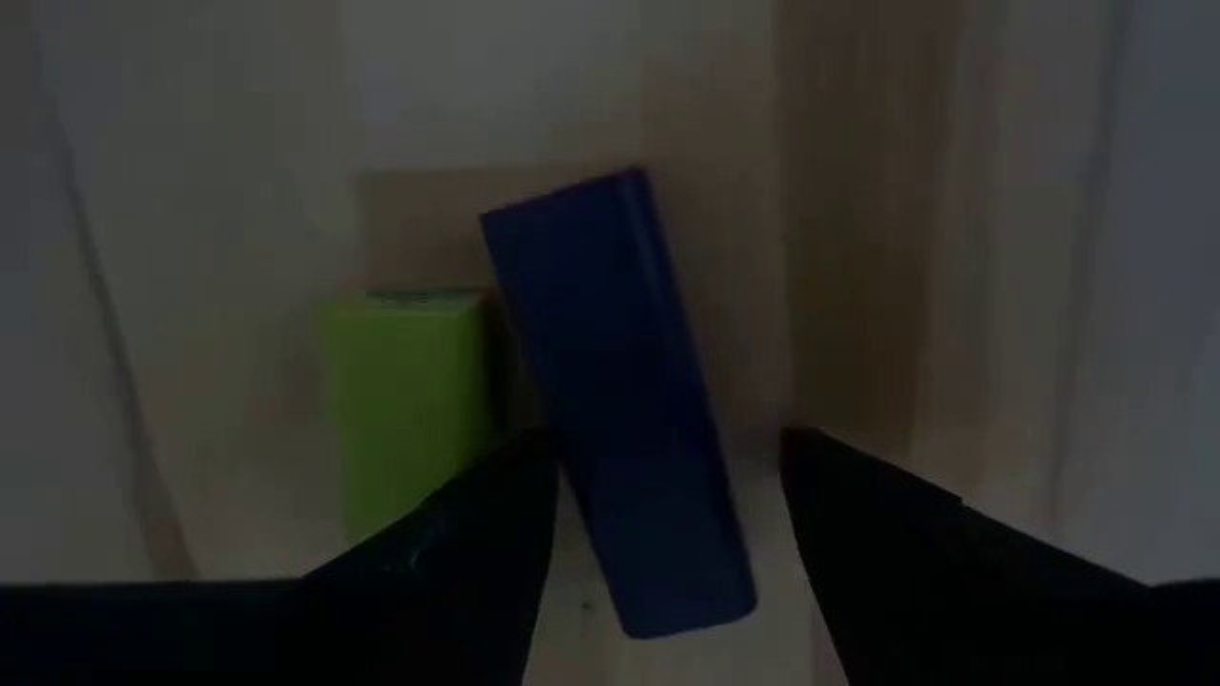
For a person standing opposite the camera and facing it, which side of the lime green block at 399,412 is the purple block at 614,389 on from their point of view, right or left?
Left
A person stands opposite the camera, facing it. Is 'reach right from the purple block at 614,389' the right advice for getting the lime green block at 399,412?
Yes
